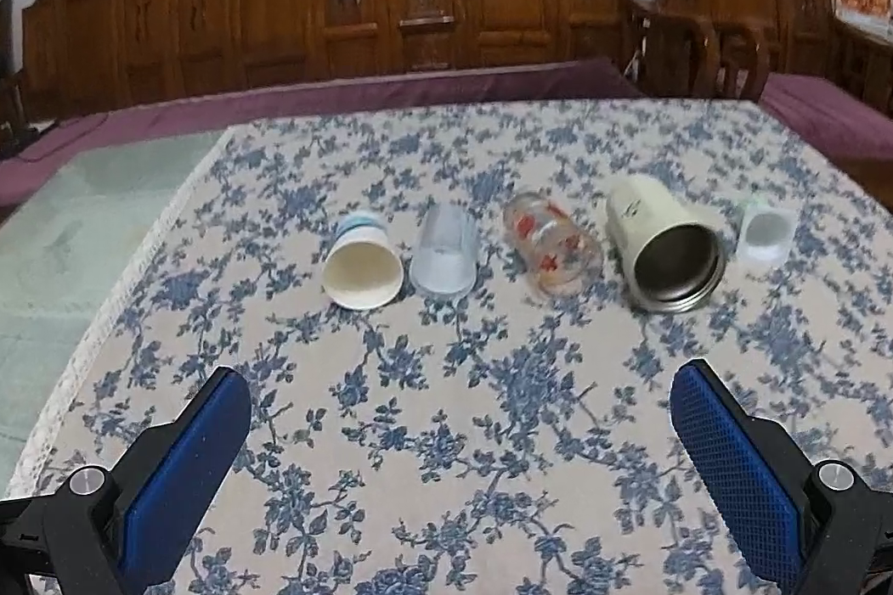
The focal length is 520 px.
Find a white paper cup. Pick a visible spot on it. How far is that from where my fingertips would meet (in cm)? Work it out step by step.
Where the fingertips would meet: at (461, 357), depth ≈ 13.1 cm
White paper cup: at (364, 269), depth ≈ 44.9 cm
Forward = object depth − fingertip depth = 44.9 − 13.1 = 31.8 cm
Right of the fingertips ≈ -8.5 cm
Down from the fingertips ≈ 0.7 cm
Total distance = √(forward² + right² + down²) = √(31.8² + (-8.5)² + 0.7²) = 32.9 cm
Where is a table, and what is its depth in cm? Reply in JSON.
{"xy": [481, 494], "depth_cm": 30.3}
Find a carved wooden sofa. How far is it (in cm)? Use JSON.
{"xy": [379, 2], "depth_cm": 140.6}
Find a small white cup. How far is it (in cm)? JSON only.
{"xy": [765, 232], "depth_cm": 47.6}
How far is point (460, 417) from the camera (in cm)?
35.8
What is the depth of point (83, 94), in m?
1.432
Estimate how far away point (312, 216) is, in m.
0.599
